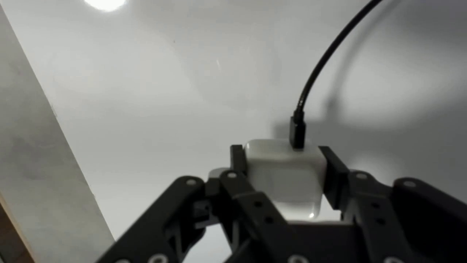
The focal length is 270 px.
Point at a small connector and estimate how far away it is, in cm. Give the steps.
Pixel: (297, 130)
Edge pixels: (296, 149), (298, 112)
Span in the image = sqrt((298 - 296)**2 + (149 - 112)**2) = 37 px
Actual span ~ 2.2 cm
Depth = focal length * actual span / span in the image = 270 * 2.2 / 37 = 16.1 cm
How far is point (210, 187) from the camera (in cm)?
12.4
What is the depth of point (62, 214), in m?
0.280
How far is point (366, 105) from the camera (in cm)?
19.7
